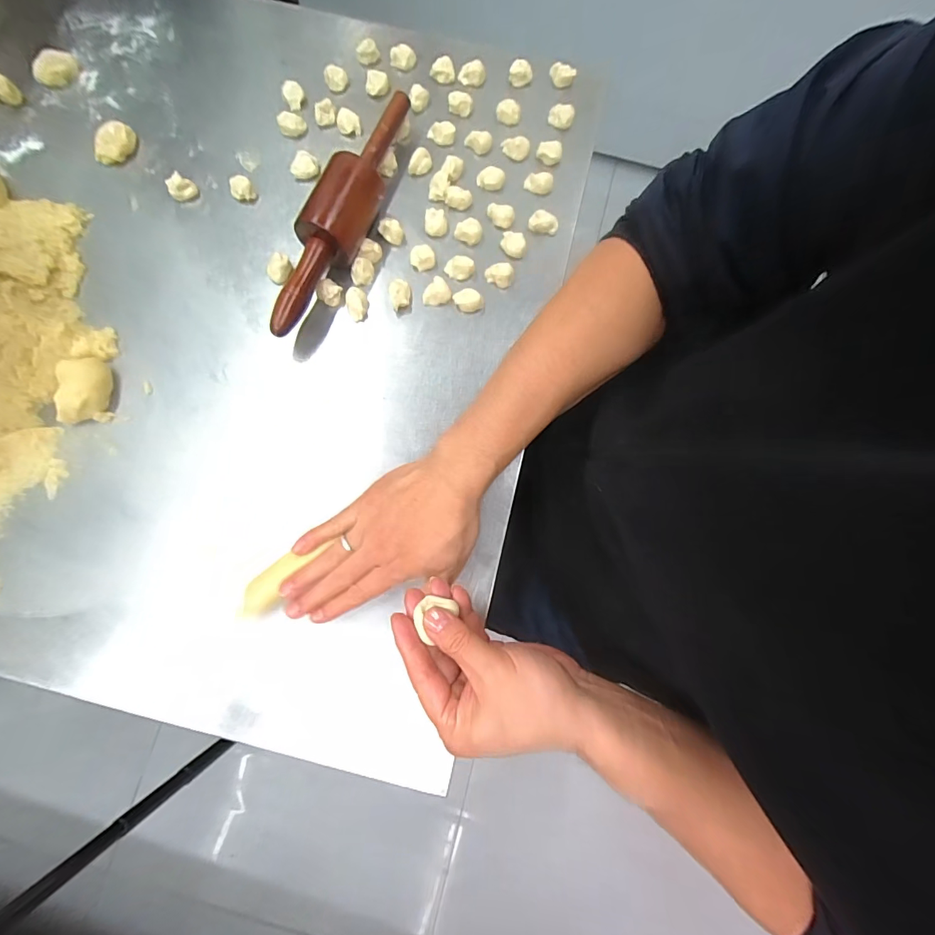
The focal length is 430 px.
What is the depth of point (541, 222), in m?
0.459
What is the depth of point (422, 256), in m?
0.447
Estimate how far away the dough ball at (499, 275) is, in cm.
45.3
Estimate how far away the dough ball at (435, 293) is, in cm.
45.2
